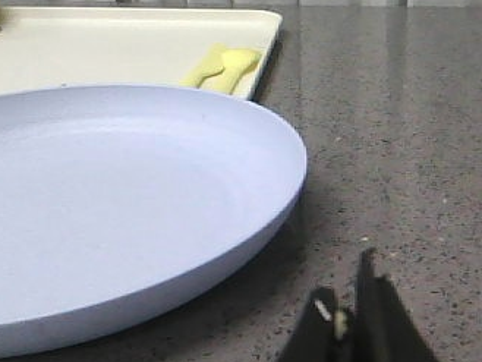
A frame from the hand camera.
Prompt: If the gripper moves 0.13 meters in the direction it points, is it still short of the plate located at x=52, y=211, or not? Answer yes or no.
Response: Yes

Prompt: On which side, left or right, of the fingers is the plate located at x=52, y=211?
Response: Left

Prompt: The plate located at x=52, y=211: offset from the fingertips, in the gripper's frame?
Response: Left 0.141 meters, down 0.081 meters and forward 0.213 meters

